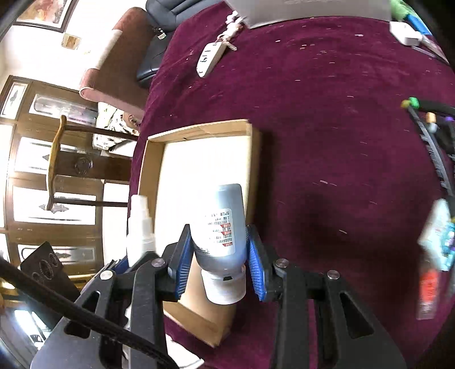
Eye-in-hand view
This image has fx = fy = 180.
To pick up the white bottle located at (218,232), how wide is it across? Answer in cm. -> Just about 3.0 centimeters.
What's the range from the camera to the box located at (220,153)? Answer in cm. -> Close to 22.0 centimeters.
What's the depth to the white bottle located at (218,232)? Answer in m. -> The white bottle located at (218,232) sits about 0.091 meters away.
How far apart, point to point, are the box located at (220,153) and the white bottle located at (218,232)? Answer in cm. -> Roughly 14.6 centimeters in a straight line.
